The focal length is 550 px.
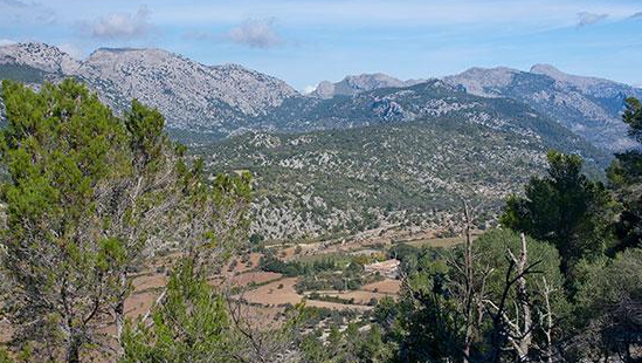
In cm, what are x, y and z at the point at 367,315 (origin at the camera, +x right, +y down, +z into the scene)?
(528, 1513, 6273)

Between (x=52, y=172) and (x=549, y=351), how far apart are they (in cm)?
885

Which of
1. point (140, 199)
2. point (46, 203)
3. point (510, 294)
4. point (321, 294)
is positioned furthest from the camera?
point (321, 294)

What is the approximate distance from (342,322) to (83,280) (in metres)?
54.3

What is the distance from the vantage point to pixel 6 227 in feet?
34.7

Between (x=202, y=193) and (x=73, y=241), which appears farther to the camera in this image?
(x=202, y=193)

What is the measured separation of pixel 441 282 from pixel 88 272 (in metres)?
8.04

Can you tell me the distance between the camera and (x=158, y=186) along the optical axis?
1279 centimetres

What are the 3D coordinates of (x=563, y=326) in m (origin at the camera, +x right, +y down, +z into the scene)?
(8.52, 5.08, 19.56)

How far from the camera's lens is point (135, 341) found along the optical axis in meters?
9.26

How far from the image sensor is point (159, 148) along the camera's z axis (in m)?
12.9

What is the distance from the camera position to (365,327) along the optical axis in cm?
5616

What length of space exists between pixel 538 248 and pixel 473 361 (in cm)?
2290

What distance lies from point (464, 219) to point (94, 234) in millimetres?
8697

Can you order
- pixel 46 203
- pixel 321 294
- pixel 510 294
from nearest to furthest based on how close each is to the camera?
pixel 46 203, pixel 510 294, pixel 321 294

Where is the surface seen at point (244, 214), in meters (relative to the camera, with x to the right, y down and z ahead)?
(-1.86, 0.81, 13.50)

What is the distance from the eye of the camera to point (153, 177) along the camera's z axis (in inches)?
497

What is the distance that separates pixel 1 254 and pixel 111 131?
322 cm

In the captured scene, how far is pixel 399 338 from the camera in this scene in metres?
10.7

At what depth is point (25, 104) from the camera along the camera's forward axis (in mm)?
11107

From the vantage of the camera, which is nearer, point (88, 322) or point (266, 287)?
point (88, 322)

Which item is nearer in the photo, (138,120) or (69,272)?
(69,272)

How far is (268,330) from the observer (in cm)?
1000
